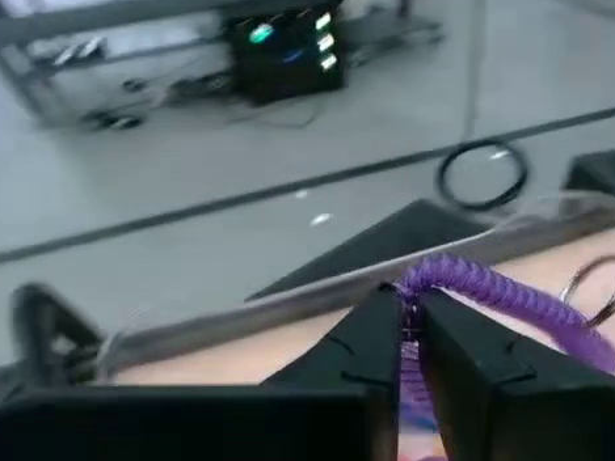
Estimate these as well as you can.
Q1. Work out how far point (x=443, y=320) is from the camera's viewpoint.
A. 6 in B. 3 in
A1. B.

Q2. Work out how far point (x=299, y=309) is from the camera's viewpoint.
A. 14 in B. 9 in
A2. A.

Q3. Work out how far point (x=137, y=330) is from the camera's viewpoint.
A. 8 in B. 13 in C. 4 in D. 2 in
A3. B.

Q4. does point (x=17, y=440) exceed 0.85 in in distance from the camera
A. No B. Yes
A4. B.

Q5. How far apart, point to point, are point (x=102, y=434) and point (x=443, y=320)?
A. 2 in B. 1 in
A5. A.

